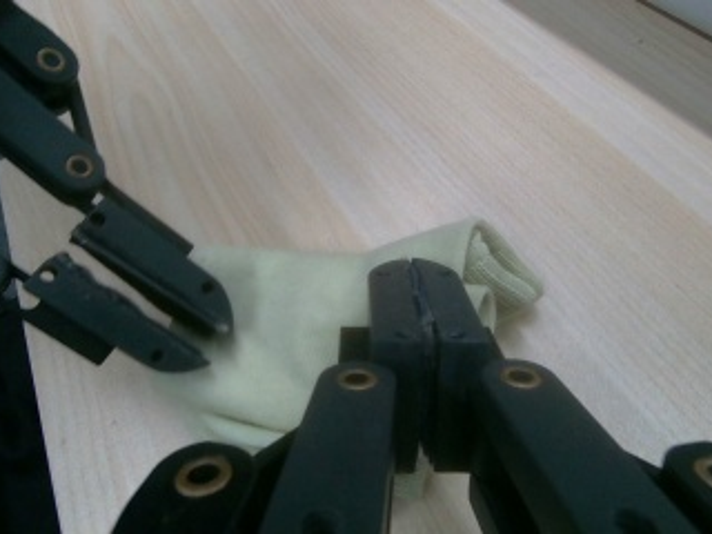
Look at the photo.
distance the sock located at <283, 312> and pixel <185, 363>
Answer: approx. 2.3 centimeters
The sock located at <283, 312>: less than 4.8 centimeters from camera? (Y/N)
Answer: N
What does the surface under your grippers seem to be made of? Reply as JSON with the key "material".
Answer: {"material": "wood or wood-effect laminate"}
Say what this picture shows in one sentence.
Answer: Two black robot grippers are over a folded pale green fabric item, which looks like a sock, on a light wood-grain surface.
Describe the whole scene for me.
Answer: A pale green piece of fabric, probably a sock, lies folded on a light surface with a wood grain. A black gripper with brass-coloured rings at its joints reaches over it from the bottom of the view, with its fingers together, and a second black gripper comes in from the left with its fingers apart. A dark area shows at the lower left edge, and a pale object is just visible in the top right corner.
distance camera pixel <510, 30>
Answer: approx. 18.1 centimeters
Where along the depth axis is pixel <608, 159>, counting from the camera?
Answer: approx. 14.7 centimeters
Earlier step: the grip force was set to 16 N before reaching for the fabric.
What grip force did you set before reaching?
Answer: I set the grip force to 16 N.
